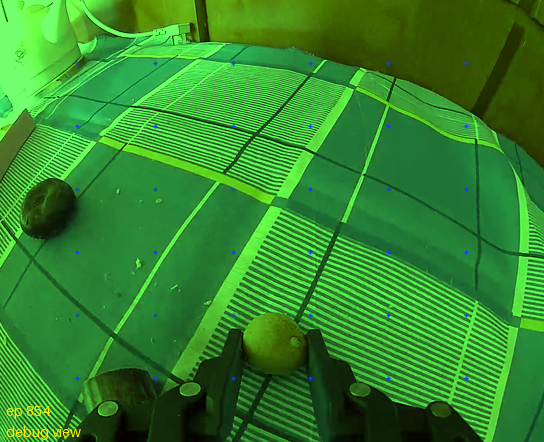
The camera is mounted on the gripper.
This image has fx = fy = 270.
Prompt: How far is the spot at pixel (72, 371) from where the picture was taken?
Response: approx. 0.099 m

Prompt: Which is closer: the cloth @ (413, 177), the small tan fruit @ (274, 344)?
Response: the small tan fruit

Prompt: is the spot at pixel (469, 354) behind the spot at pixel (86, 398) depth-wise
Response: yes

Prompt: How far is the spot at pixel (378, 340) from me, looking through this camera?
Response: approx. 0.116 m

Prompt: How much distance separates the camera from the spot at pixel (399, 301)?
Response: approx. 0.127 m

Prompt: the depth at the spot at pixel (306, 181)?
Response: approx. 0.168 m

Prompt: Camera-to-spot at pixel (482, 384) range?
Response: approx. 0.099 m

